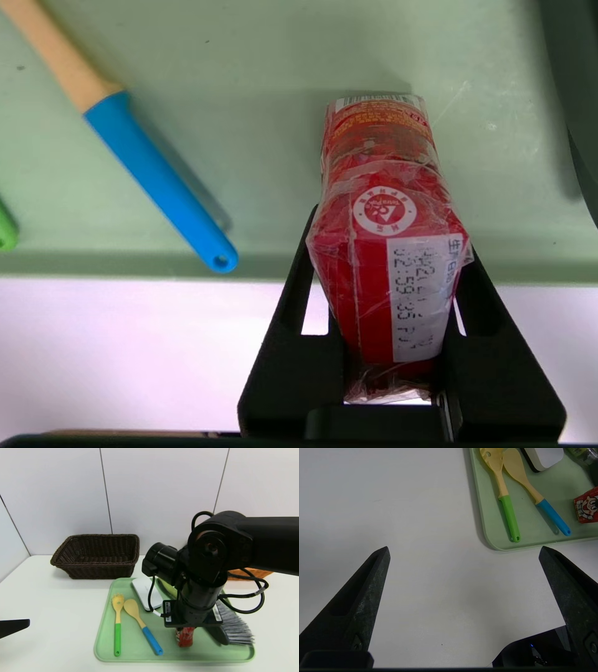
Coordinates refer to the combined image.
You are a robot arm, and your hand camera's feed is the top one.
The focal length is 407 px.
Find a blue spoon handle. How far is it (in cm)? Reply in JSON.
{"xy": [159, 179], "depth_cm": 15.6}
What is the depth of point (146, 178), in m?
0.155
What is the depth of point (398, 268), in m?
0.080
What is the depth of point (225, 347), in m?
0.222
